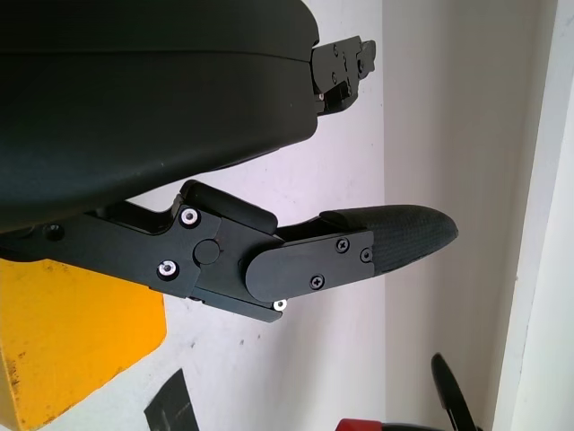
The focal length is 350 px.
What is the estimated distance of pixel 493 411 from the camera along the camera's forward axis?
21.15 inches

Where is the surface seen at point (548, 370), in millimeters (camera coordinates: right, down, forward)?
(380, 230, 507)

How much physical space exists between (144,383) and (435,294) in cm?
46.5

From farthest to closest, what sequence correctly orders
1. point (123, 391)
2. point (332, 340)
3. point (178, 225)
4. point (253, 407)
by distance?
point (332, 340) > point (253, 407) > point (123, 391) > point (178, 225)

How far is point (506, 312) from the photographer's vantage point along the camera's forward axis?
0.476 m

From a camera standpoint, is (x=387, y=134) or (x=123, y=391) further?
(x=387, y=134)

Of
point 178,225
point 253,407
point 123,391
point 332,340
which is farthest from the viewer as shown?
point 332,340

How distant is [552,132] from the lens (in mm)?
378

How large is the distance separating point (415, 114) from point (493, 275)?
0.787 feet

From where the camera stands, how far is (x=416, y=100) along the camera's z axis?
1.474 ft

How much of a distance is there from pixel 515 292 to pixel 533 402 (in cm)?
20.0

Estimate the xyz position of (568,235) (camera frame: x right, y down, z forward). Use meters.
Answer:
(0.337, 0.028, 0.416)

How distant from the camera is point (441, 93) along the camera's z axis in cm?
43.2

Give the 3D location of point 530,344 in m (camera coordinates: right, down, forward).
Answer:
(0.334, 0.181, 0.477)

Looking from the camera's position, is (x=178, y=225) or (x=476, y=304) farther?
(x=476, y=304)

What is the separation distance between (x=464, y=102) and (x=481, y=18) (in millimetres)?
90

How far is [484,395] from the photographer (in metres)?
0.539

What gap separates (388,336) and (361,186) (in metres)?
0.313

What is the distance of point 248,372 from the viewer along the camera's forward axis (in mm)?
254

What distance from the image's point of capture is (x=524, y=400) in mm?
509

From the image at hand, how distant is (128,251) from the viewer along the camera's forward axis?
0.241ft

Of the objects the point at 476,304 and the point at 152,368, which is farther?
the point at 476,304

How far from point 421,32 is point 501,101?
12.4cm
